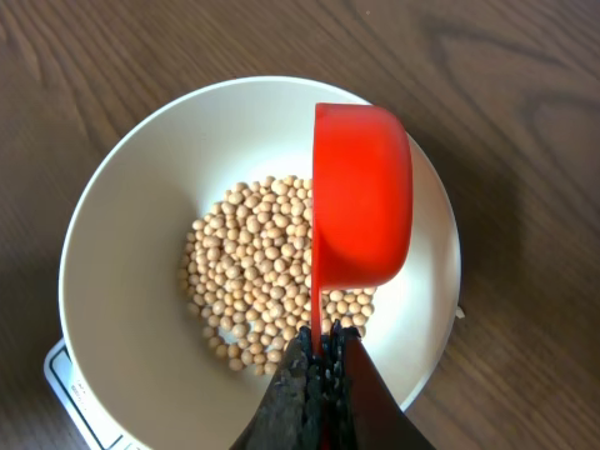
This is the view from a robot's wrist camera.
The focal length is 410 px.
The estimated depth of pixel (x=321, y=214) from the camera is 10 cm.
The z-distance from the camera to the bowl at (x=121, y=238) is 20 cm.
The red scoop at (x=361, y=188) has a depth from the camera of 10 cm.
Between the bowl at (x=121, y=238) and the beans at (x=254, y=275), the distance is 7 cm.
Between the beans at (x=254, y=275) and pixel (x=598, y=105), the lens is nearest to the beans at (x=254, y=275).
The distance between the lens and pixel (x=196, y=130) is 21 cm.
